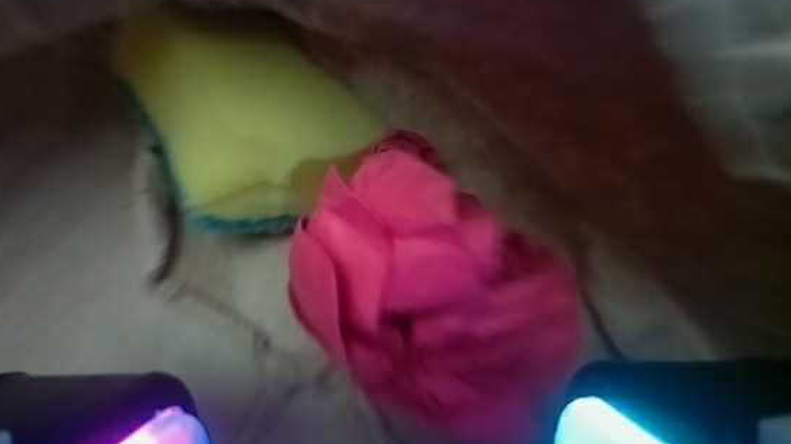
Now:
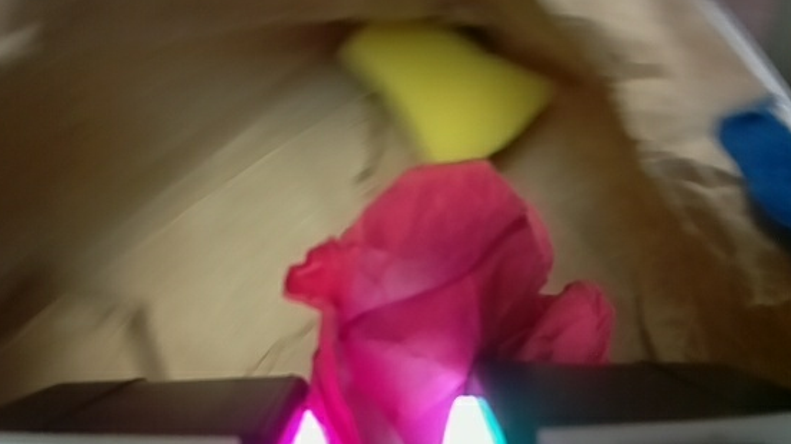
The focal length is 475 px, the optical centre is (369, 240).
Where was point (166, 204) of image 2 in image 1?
out of view
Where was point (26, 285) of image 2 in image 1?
out of view
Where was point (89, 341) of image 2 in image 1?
out of view
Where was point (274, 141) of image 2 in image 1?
[27, 259]
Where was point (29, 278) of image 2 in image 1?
out of view
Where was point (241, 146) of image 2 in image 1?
out of view
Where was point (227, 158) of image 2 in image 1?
out of view
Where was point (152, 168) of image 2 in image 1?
out of view
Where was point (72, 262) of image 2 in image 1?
out of view
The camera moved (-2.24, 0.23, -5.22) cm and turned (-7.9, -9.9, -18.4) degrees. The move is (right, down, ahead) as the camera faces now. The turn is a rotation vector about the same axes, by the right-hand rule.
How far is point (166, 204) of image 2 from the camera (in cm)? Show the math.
Match in image 1: out of view, so can't triangulate
Depth ≈ 16.7 cm
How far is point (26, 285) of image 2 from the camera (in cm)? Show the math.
Match in image 1: out of view, so can't triangulate
Depth ≈ 16.2 cm
